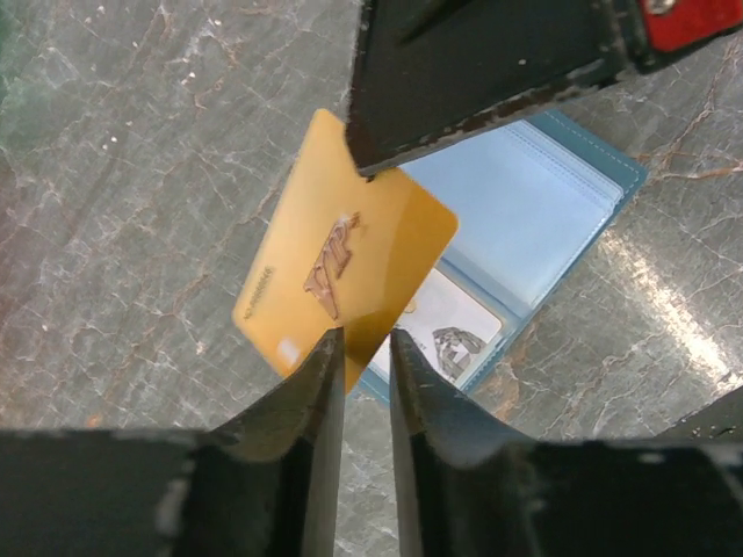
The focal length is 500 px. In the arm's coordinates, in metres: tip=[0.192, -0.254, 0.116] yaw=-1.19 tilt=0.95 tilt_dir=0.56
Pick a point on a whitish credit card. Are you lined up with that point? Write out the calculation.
Whitish credit card: pixel (448, 330)
Where the gripper would land, going straight down: (367, 342)
Error right in the picture ≈ 0.014 m
Error up in the picture ≈ -0.001 m
Picture right, in the arm's axes = (cos(yaw), sin(yaw)) = (cos(-1.19), sin(-1.19)) = (0.372, -0.928)
Picture up, in the arm's axes = (-sin(yaw), cos(yaw)) = (0.928, 0.372)
Move = error right · picture right + error up · picture up = 0.014 · (0.372, -0.928) + (-0.001) · (0.928, 0.372) = (0.004, -0.013) m
Goal = tip + move = (0.192, -0.254) + (0.004, -0.013) = (0.196, -0.267) m
Length of the move = √(0.004² + (-0.013)²) = 0.014 m
Lined up (within 0.02 m)? 0.014 < 0.02, so yes
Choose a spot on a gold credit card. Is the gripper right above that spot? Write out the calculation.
Gold credit card: pixel (344, 262)
Where the gripper would land, going straight down: (367, 342)
Error right in the picture ≈ -0.004 m
Error up in the picture ≈ 0.023 m
Picture right, in the arm's axes = (cos(yaw), sin(yaw)) = (cos(-1.19), sin(-1.19)) = (0.372, -0.928)
Picture up, in the arm's axes = (-sin(yaw), cos(yaw)) = (0.928, 0.372)
Move = error right · picture right + error up · picture up = -0.004 · (0.372, -0.928) + 0.023 · (0.928, 0.372) = (0.020, 0.012) m
Goal = tip + move = (0.192, -0.254) + (0.020, 0.012) = (0.212, -0.242) m
Length of the move = √(0.020² + 0.012²) = 0.023 m
Lined up (within 0.02 m)? 0.023 ≥ 0.02, so no
